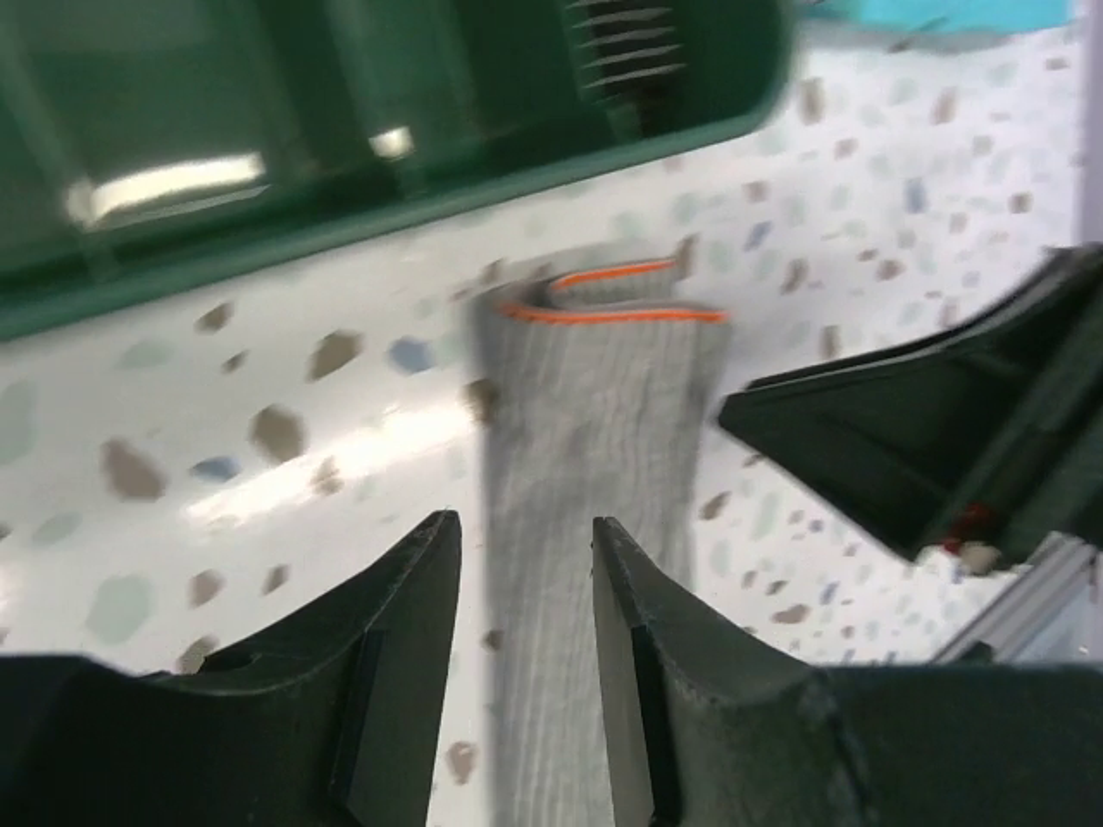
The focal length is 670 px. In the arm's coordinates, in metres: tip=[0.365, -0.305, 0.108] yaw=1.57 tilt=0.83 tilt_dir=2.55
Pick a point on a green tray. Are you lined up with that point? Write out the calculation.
Green tray: pixel (193, 142)
Spot straight below the gripper: (386, 446)
Offset right in the image: about -0.052 m
Offset up in the image: about 0.093 m
Image right, in the arm's axes = (cos(yaw), sin(yaw)) = (cos(1.57), sin(1.57)) = (0.001, 1.000)
Image up, in the arm's axes = (-sin(yaw), cos(yaw)) = (-1.000, 0.001)
Move = offset right * image right + offset up * image up = -0.052 * (0.001, 1.000) + 0.093 * (-1.000, 0.001) = (-0.093, -0.052) m
New position = tip + move = (0.365, -0.305) + (-0.093, -0.052) = (0.272, -0.357) m
Length of the move = sqrt((-0.093)^2 + (-0.052)^2) = 0.107 m
Lined up (within 0.02 m)? 0.107 >= 0.02, so no
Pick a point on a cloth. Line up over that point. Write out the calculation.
Cloth: pixel (604, 366)
Spot straight below the gripper: (386, 446)
Offset right in the image: about 0.080 m
Offset up in the image: about 0.026 m
Image right, in the arm's axes = (cos(yaw), sin(yaw)) = (cos(1.57), sin(1.57)) = (0.001, 1.000)
Image up, in the arm's axes = (-sin(yaw), cos(yaw)) = (-1.000, 0.001)
Move = offset right * image right + offset up * image up = 0.080 * (0.001, 1.000) + 0.026 * (-1.000, 0.001) = (-0.026, 0.080) m
New position = tip + move = (0.365, -0.305) + (-0.026, 0.080) = (0.339, -0.225) m
Length of the move = sqrt((-0.026)^2 + 0.080^2) = 0.084 m
Lined up to begin with (within 0.02 m)? 0.084 >= 0.02, so no
